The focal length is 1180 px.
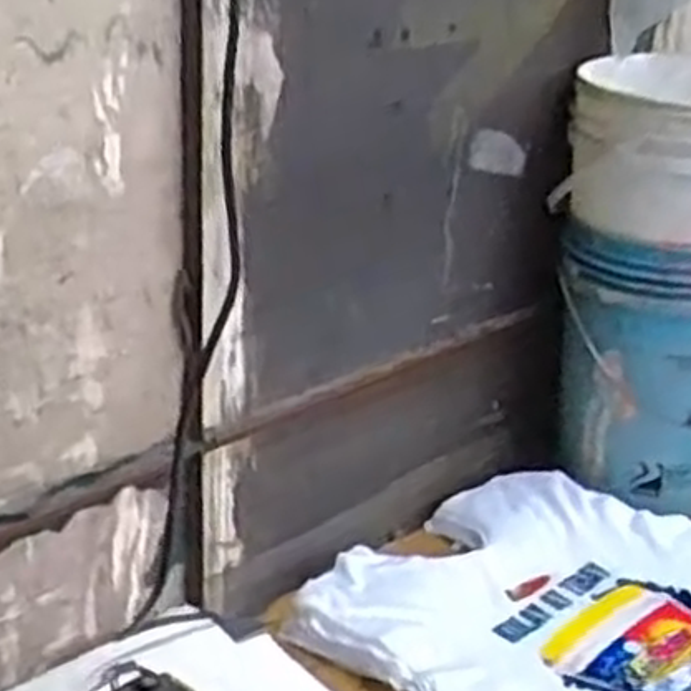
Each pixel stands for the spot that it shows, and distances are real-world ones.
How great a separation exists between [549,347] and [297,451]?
470 mm

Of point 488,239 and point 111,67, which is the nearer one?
point 111,67

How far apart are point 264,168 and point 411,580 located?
512 millimetres

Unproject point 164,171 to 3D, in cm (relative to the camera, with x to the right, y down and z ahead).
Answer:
(-16.6, -15.8, 112.3)

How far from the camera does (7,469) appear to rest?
1057 millimetres

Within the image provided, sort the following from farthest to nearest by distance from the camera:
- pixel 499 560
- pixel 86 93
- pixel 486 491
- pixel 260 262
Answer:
pixel 486 491
pixel 499 560
pixel 260 262
pixel 86 93

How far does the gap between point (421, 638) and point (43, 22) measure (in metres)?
0.717

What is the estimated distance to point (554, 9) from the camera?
5.121 feet

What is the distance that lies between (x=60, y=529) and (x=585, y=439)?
827mm

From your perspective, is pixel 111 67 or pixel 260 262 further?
pixel 260 262

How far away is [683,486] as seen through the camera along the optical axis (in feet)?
5.236

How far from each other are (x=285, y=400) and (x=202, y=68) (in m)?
0.394

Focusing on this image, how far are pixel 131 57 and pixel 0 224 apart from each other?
19.1cm

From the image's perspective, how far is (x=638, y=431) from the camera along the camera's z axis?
1595mm

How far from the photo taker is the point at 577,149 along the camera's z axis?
1.629 metres

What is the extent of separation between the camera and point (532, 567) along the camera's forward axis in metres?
1.473

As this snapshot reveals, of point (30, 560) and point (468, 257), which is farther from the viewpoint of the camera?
point (468, 257)

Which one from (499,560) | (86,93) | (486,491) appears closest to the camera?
(86,93)

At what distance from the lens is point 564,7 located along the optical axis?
1.574 m

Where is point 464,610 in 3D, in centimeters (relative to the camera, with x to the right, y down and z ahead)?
(13.7, 30.5, 133.4)

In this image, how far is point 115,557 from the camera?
1194 millimetres

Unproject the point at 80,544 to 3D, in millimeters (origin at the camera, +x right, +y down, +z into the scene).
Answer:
(-261, 197, 1158)

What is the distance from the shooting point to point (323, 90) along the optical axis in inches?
49.43
